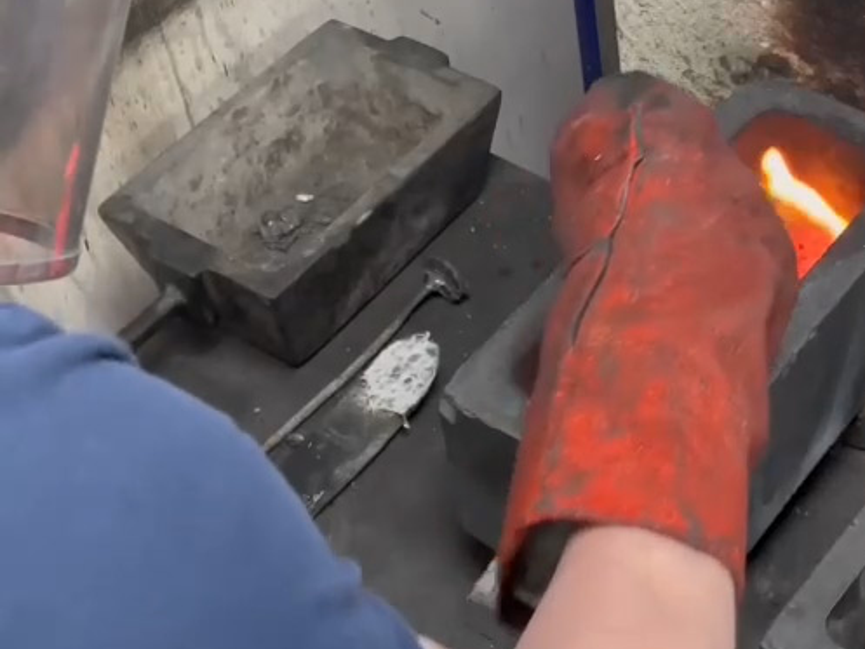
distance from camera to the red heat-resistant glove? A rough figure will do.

~1.2 meters

